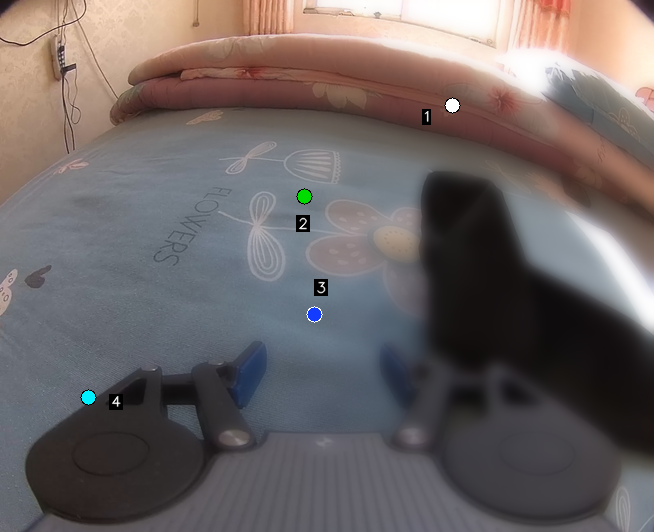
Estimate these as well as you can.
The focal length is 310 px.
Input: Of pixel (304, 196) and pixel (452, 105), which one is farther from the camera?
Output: Pixel (452, 105)
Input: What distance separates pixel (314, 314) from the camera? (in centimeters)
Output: 22.2 centimetres
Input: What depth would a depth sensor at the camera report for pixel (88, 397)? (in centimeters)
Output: 15.0 centimetres
